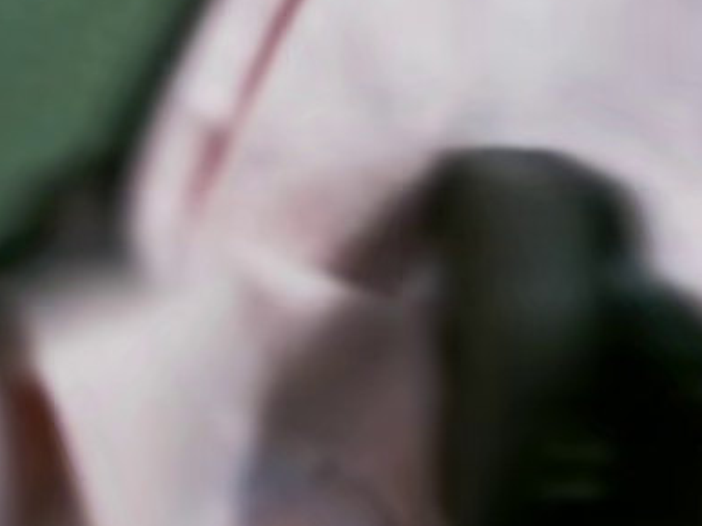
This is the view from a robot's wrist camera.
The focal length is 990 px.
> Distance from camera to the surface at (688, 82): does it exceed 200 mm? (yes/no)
No
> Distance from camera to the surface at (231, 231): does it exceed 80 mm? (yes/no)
Yes
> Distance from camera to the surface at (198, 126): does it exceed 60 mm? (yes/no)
Yes
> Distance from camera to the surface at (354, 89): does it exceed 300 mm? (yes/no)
No
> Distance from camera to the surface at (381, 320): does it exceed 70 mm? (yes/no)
Yes
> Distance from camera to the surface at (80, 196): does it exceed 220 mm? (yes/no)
No
